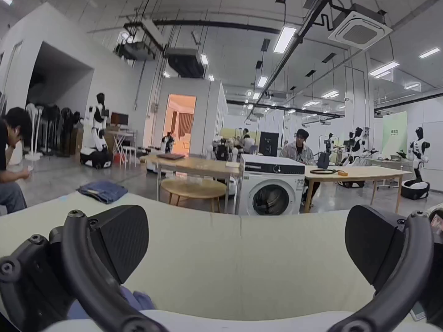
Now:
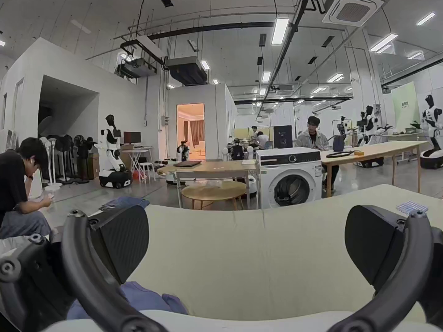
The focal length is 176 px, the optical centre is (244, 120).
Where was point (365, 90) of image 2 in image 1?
[357, 111]
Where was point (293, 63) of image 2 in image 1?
[291, 73]
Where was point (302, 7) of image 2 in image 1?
[311, 21]
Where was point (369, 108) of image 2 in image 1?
[358, 129]
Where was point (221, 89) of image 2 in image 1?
[215, 86]
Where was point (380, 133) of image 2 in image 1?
[365, 156]
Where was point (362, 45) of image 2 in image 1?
[362, 68]
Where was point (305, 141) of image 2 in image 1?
[290, 152]
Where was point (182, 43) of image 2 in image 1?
[185, 34]
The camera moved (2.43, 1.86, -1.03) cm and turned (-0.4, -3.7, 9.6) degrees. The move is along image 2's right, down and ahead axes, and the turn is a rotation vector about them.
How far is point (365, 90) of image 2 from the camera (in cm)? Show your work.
Match in image 1: (357, 111)
Lens distortion: too large to triangulate
Depth ≈ 586.3 cm
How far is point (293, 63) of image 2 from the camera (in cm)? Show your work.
Match in image 1: (291, 73)
Lens distortion: small
Without the rotation = (291, 73) rotated by (0.4, 3.7, -9.6) degrees = (295, 63)
Shift in x = 295 - 293 = 2 px, too small to triangulate
Depth ≈ 952.1 cm
